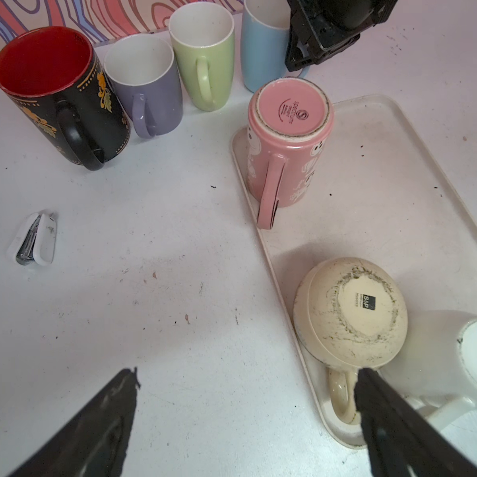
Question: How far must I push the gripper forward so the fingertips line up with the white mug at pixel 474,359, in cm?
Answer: 7.4

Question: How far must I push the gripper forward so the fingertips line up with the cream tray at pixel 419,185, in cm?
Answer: 29.4

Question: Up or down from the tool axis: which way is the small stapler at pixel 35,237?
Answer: down

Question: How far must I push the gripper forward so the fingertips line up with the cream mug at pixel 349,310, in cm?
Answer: 10.9

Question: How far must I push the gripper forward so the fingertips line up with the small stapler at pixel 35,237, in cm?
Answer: 21.9

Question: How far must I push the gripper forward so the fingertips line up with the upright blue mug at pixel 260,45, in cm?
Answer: 34.7

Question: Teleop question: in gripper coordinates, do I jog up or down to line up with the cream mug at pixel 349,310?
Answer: down

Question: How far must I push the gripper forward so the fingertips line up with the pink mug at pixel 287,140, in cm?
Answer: 19.7

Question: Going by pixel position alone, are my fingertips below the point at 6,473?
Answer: no

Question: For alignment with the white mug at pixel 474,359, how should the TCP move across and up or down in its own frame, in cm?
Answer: right by 17.0; down by 7.8

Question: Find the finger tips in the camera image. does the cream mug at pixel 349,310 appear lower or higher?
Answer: higher

